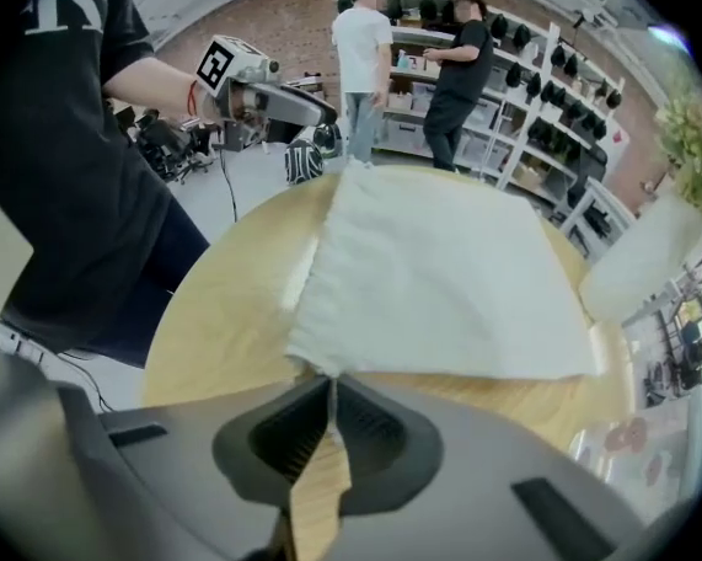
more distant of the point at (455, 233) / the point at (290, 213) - the point at (290, 213)
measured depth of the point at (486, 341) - 4.8 inches
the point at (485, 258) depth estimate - 6.0 inches
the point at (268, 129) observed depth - 8.5 inches
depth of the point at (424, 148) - 70.8 inches
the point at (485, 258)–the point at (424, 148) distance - 92.2 inches
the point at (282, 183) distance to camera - 70.0 inches
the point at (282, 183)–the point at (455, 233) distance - 81.6 inches
